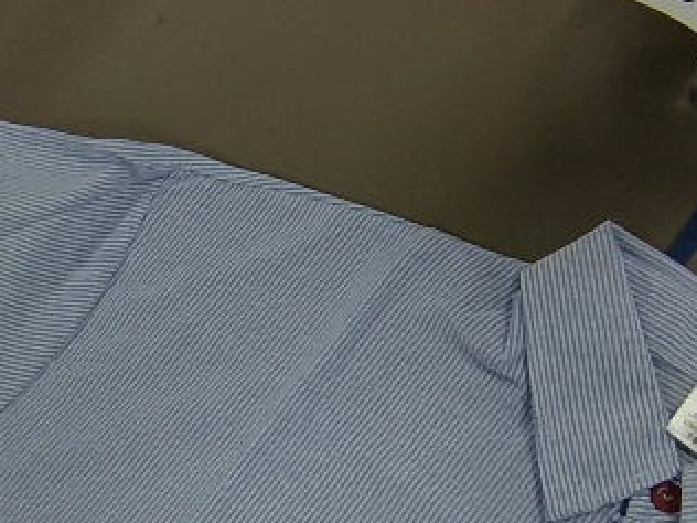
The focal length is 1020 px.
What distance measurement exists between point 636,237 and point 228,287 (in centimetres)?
18.1

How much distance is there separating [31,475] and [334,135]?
21.2 cm

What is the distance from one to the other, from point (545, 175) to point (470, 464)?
0.438 ft

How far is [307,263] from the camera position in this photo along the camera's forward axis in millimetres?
469

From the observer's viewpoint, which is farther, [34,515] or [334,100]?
[334,100]

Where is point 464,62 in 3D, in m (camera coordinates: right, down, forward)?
(0.053, -0.091, 0.490)

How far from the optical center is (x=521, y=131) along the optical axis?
473 mm

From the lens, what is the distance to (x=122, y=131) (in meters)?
0.514

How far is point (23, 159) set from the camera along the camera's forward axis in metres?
0.516

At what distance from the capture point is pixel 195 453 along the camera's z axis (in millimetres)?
445

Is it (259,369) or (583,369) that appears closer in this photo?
(583,369)

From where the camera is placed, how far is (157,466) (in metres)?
0.446

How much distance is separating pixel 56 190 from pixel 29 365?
0.287 feet

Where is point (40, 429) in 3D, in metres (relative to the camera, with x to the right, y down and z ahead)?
(-0.143, 0.078, 0.463)

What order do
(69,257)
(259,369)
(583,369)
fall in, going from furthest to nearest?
1. (69,257)
2. (259,369)
3. (583,369)

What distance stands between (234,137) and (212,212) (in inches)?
1.58

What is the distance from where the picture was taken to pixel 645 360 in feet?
1.379

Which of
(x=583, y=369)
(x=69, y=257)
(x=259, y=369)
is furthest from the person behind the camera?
(x=69, y=257)

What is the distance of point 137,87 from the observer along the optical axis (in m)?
0.521

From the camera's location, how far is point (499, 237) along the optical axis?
0.457 m

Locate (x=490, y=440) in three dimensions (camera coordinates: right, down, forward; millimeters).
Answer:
(59, 75, 425)

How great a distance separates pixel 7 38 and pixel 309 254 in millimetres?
214

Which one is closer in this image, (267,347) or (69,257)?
(267,347)
